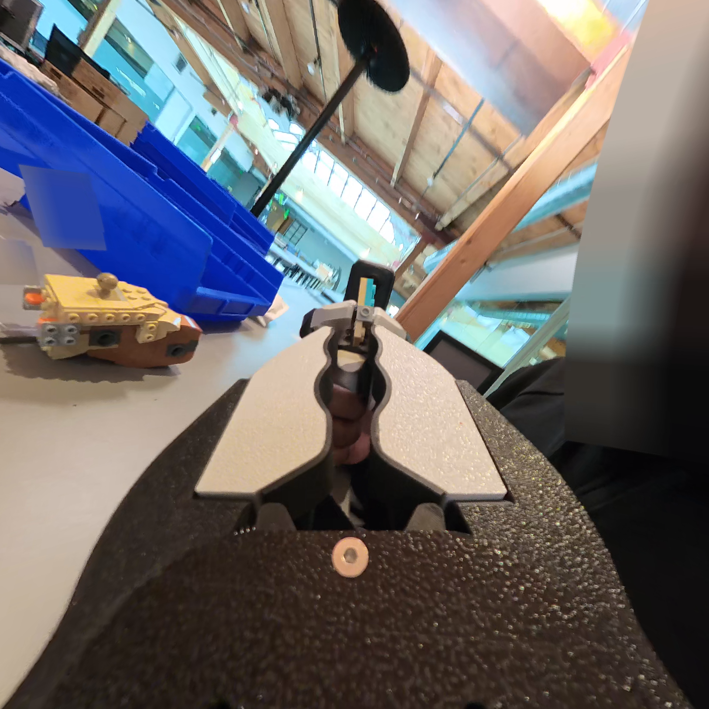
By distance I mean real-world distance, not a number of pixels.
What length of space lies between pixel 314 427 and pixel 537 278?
429.0cm

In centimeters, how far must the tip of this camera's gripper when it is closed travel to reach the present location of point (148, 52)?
766.7

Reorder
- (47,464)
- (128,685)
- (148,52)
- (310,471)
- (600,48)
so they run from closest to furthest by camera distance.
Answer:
(128,685)
(310,471)
(47,464)
(600,48)
(148,52)

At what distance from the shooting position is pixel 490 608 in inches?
1.72

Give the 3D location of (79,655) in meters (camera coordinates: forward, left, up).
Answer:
(0.042, 0.039, -0.042)

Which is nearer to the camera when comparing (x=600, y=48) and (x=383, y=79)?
(x=383, y=79)

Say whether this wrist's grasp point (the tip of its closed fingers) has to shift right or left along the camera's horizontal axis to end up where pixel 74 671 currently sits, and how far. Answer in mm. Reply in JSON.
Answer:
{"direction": "left", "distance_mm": 35}

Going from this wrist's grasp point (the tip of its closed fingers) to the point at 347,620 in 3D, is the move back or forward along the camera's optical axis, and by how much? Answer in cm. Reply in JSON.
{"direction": "back", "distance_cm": 10.0}

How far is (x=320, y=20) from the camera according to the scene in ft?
12.42

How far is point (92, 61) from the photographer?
79.48 inches

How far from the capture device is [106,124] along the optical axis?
2.00m

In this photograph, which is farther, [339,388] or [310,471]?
[339,388]

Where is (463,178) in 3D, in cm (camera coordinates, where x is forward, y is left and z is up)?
(448.6, -164.0, 264.8)

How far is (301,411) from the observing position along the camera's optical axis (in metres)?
0.08

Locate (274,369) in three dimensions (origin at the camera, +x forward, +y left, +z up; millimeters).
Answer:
(98, 27, -5)

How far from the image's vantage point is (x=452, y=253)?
1746 mm

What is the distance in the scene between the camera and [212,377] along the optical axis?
0.949 ft

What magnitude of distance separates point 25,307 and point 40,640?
16.9 centimetres

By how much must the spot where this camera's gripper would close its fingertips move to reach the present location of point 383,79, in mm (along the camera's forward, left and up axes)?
(1306, -144, 1326)

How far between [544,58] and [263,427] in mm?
2644

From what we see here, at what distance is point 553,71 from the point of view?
68.24 inches

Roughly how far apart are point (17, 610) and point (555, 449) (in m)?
0.31

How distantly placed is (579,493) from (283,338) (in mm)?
497

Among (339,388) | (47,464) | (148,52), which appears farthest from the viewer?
(148,52)

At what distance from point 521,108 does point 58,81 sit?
2.76 m

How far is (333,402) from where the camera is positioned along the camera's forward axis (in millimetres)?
234
